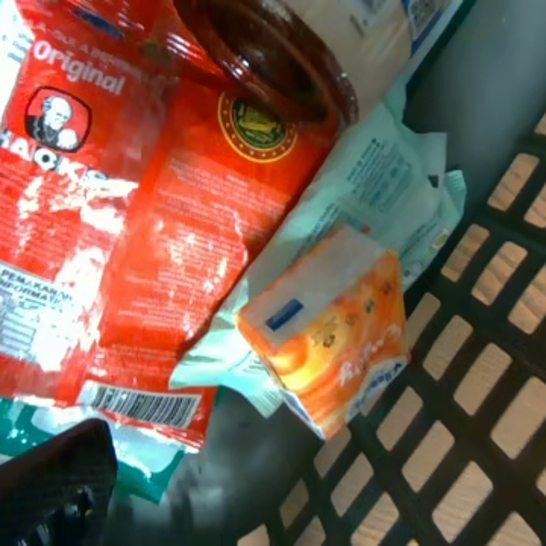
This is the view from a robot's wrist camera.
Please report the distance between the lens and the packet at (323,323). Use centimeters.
14.7
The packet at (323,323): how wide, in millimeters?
51
